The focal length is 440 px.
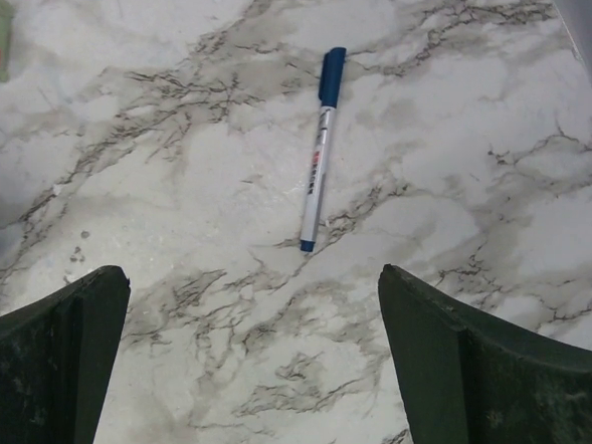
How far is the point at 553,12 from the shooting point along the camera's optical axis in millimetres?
322

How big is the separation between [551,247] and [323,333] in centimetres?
17.4

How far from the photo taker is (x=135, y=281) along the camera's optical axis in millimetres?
298

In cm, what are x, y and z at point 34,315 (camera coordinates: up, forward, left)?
(-2.1, 9.1, 5.7)

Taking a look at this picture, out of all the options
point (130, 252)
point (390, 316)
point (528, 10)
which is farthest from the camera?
point (528, 10)

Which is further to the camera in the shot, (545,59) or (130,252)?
(545,59)

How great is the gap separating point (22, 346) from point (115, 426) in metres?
0.255

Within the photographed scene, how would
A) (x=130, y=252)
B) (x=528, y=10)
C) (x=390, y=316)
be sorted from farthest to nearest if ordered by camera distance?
(x=528, y=10) > (x=130, y=252) > (x=390, y=316)

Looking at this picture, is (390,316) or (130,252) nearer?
(390,316)

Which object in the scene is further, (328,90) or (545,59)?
(545,59)

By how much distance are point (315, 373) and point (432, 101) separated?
0.684 ft

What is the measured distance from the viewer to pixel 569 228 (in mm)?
322

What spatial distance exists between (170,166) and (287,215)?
0.089 metres

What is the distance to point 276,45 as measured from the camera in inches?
12.04

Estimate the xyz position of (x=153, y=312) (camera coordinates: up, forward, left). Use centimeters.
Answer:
(-6.4, 29.8, 10.0)

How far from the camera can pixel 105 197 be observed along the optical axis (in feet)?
0.971

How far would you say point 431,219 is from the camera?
1.030ft

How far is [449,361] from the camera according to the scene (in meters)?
0.094

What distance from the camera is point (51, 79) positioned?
0.961 ft

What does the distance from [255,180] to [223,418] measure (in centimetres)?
16.9

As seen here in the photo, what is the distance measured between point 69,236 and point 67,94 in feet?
0.327

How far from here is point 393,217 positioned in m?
0.312

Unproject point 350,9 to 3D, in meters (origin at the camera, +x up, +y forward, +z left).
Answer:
(0.150, 0.310, -0.038)
